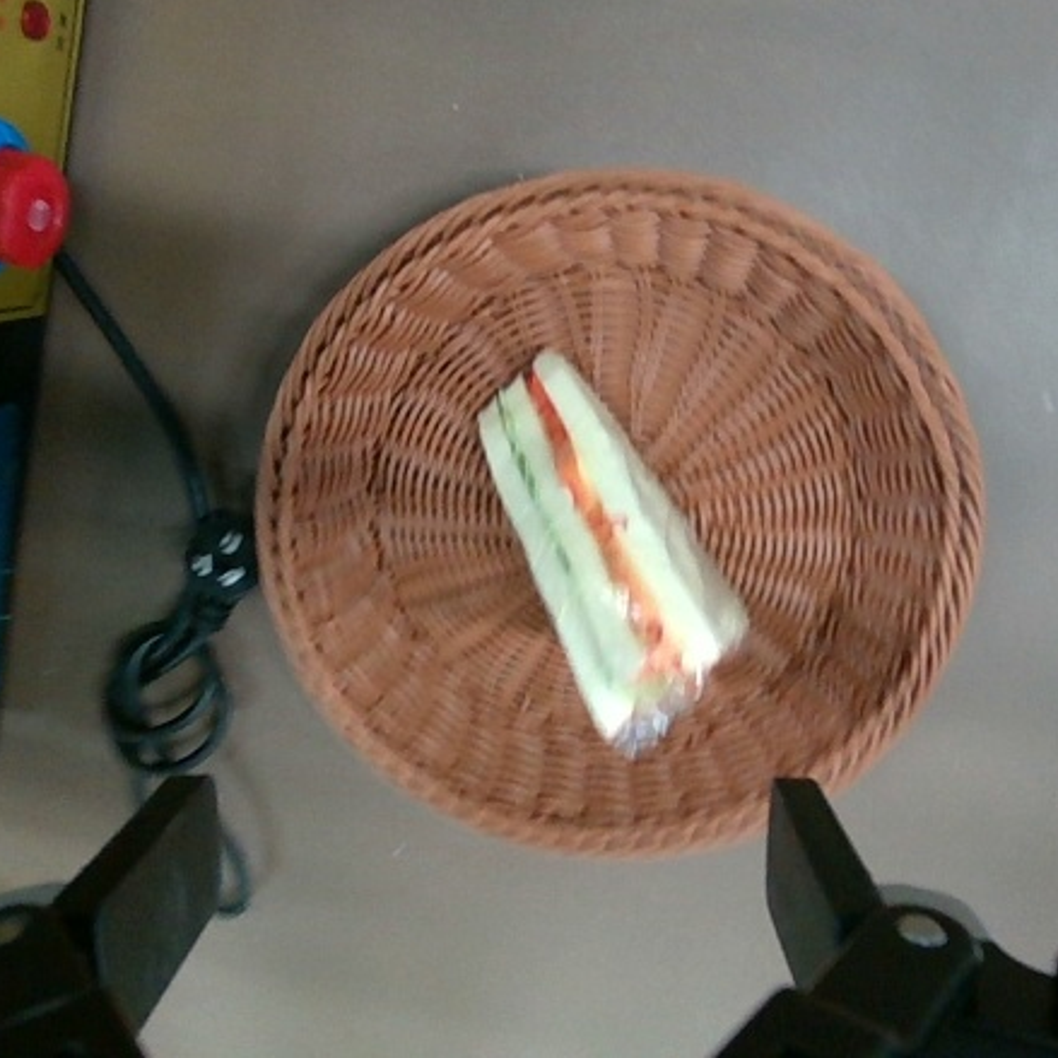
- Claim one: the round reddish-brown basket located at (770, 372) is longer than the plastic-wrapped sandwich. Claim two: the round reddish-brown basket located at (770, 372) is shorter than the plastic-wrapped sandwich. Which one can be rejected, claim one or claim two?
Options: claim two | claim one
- claim two
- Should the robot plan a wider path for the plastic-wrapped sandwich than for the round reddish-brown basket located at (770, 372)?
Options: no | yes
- no
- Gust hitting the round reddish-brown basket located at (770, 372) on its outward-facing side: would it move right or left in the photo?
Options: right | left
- left
